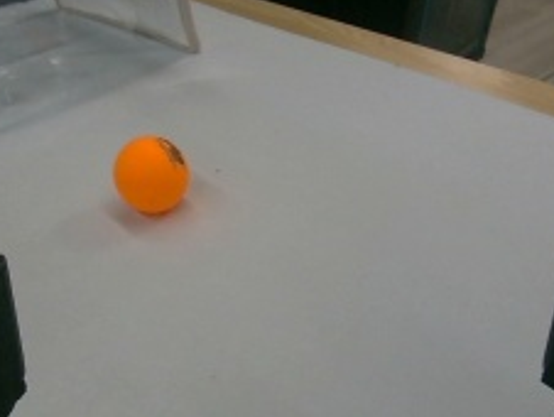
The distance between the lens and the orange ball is 27.1 centimetres.
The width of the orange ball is 4.0 centimetres.
